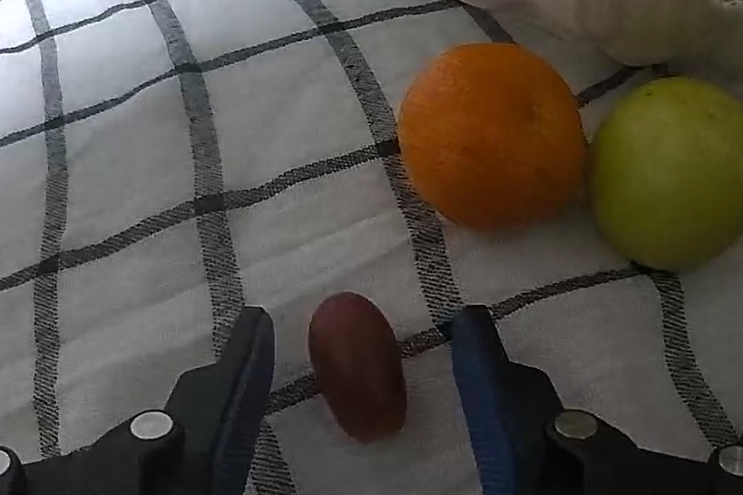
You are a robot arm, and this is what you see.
**Which way should I push the small red oval fruit seen at (350,339) to get it closer to the green apple: right or left, from the camera's view?**
right

**Which side should I shove the green apple from, right or left, so it slides out of the frame across the closer side edge?**
left

